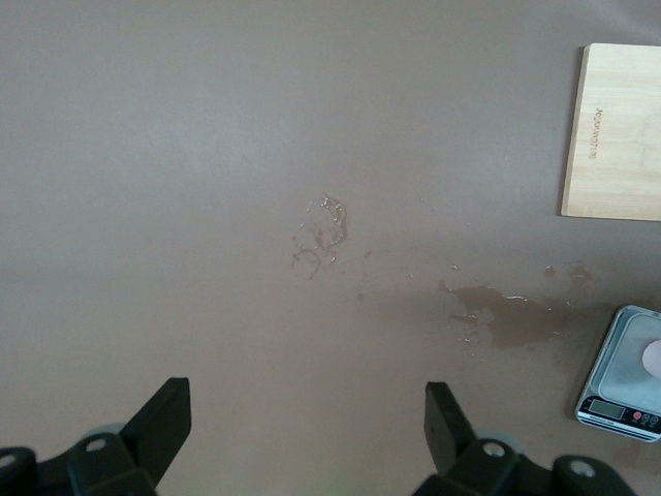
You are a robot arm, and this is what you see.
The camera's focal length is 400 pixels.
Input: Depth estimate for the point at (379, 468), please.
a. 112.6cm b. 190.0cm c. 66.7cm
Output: c.
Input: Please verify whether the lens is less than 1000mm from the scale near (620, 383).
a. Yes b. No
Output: a.
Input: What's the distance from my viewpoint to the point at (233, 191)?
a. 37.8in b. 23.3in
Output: b.
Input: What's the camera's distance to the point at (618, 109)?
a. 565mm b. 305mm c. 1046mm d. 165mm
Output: a.
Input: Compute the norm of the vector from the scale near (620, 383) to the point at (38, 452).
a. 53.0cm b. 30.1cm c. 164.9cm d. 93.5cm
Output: d.
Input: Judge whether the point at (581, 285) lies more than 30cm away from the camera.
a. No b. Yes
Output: b.
